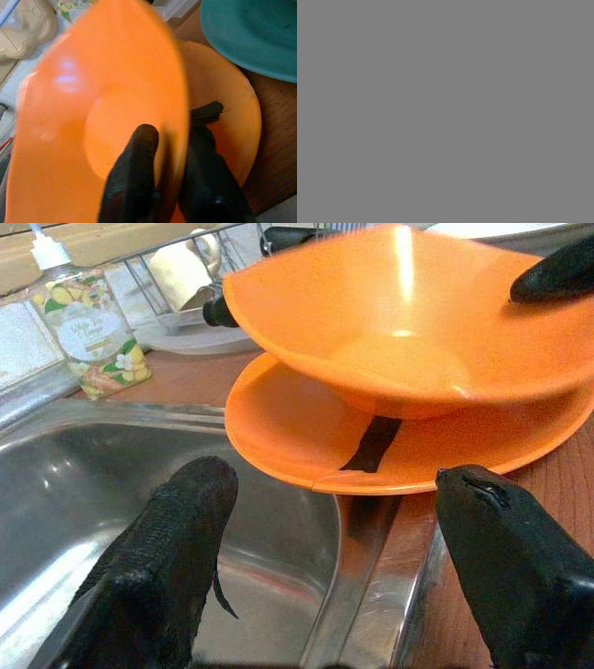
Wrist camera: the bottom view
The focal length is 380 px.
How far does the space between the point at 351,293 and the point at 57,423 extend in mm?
305

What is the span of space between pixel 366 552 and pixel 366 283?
0.196 metres

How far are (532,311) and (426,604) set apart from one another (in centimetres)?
18.6

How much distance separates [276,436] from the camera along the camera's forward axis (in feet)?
0.709

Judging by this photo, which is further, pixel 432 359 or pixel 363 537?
pixel 432 359

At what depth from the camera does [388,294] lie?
27.0 cm

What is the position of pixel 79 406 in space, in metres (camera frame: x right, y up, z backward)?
(-0.231, 0.042, -0.388)

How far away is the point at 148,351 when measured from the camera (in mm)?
513

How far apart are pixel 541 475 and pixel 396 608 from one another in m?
0.097

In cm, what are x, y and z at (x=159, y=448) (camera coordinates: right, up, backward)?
(-12.3, -0.1, -32.7)

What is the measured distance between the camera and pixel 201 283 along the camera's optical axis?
0.495 m

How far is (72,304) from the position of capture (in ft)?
1.202

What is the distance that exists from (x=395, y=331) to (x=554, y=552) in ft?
0.765

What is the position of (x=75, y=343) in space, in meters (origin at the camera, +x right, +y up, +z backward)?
(-0.230, 0.106, -0.379)

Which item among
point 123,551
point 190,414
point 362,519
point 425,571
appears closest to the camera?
point 123,551

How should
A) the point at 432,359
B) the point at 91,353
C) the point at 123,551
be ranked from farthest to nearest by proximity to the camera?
1. the point at 91,353
2. the point at 432,359
3. the point at 123,551

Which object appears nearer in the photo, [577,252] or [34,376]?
[577,252]

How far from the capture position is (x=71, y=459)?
371 mm

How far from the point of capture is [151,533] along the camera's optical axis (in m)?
0.065

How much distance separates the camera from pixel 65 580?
15.48 inches

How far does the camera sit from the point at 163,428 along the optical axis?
0.311 metres

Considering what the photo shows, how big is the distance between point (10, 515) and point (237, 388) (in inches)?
10.93

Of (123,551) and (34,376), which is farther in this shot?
(34,376)
